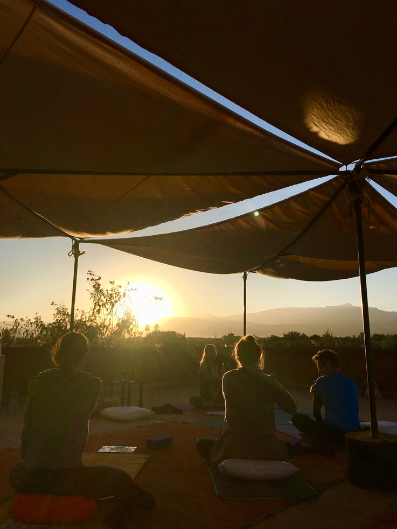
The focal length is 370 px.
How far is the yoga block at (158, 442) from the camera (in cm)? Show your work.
Edges: (145, 444), (172, 440)
Physical size ≈ 28.3 cm
Apparent size = √((172 − 145)² + (444 − 440)²) = 27 px
Distance = focal length × physical size / apparent size = 370 × 28.3 / 27 = 387.8 cm
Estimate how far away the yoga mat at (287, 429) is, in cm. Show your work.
Edges: (276, 425), (301, 437)
Physical size ≈ 36.7 cm
Apparent size = √((301 − 276)² + (437 − 425)²) = 28 px
Distance = focal length × physical size / apparent size = 370 × 36.7 / 28 = 485.0 cm
